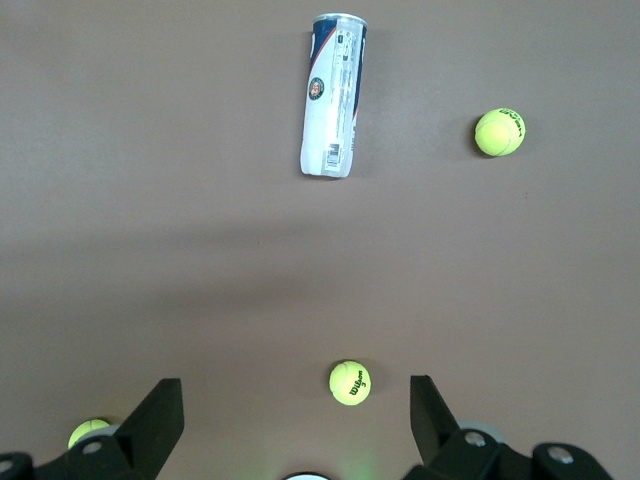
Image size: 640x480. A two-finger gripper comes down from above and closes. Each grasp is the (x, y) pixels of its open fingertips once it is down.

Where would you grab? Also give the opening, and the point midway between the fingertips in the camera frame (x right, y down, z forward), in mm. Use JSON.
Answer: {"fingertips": [[492, 103], [500, 162]], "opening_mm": 84, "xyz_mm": [253, -157, 560]}

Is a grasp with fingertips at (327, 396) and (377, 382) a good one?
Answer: Yes

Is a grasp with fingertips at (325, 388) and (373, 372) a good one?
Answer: Yes

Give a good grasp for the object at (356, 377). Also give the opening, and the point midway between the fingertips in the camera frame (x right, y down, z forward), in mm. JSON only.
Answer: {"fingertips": [[323, 382], [375, 378]], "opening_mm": 85, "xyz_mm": [44, 228, 635]}

